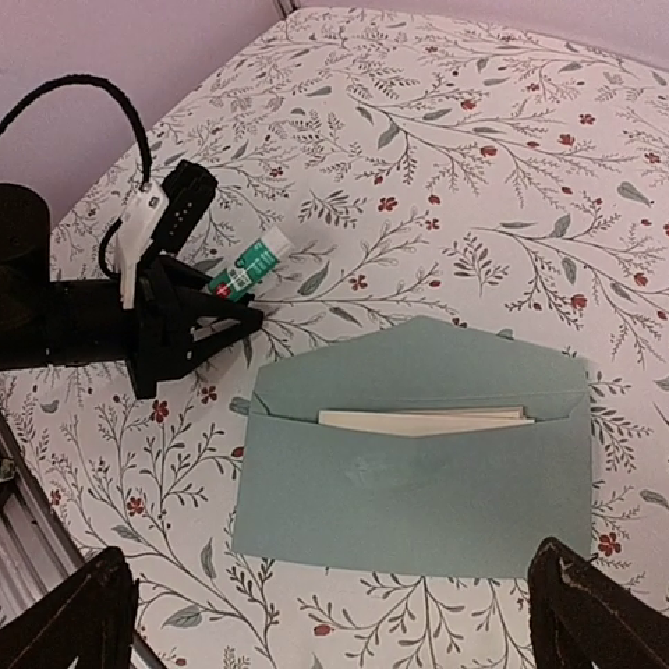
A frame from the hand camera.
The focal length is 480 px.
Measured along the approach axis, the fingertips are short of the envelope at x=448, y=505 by 12.1 centimetres.
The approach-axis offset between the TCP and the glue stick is 25.4 centimetres.
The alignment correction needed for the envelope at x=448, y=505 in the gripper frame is 6.9 centimetres right and 10.7 centimetres down.
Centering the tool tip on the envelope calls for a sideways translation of 6.9 centimetres right.
